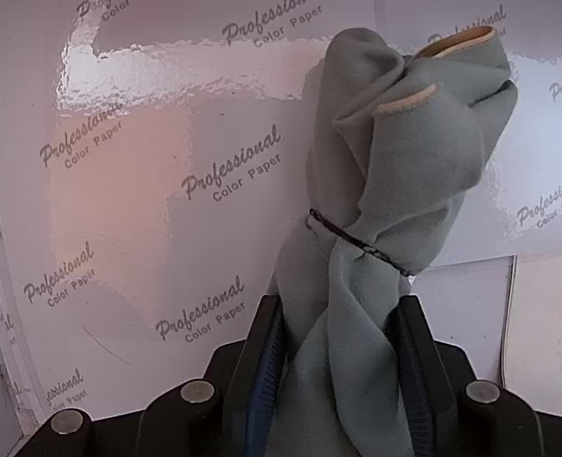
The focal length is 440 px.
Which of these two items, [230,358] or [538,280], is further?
[538,280]

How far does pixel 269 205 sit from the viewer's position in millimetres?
132

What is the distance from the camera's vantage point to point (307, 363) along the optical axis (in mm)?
102

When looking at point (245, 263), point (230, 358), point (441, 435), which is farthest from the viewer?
point (245, 263)

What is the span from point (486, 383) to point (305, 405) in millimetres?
44

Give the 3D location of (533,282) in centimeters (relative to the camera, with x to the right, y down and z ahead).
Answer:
(8.8, 2.1, 13.6)

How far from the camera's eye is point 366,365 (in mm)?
99

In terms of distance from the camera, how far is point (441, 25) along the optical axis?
0.12 metres

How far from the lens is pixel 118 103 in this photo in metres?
0.12

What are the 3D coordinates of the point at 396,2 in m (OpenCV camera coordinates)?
(0.035, -0.070, 0.121)

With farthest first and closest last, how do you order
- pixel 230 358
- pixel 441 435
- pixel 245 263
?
pixel 245 263 → pixel 230 358 → pixel 441 435

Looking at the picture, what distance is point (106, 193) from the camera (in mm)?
128

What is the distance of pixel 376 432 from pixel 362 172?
6.4cm

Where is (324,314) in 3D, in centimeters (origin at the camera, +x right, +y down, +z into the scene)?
(1.0, 2.1, 10.4)

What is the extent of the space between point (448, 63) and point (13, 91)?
133 mm

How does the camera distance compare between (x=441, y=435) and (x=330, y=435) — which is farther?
(x=330, y=435)

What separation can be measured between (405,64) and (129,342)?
4.59 inches

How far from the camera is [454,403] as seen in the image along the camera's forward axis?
0.239ft

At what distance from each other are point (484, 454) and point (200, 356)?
0.10 m

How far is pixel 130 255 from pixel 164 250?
0.01 meters

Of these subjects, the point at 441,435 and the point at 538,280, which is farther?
the point at 538,280

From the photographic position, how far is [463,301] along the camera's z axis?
0.14 metres

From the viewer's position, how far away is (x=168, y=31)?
4.80 inches
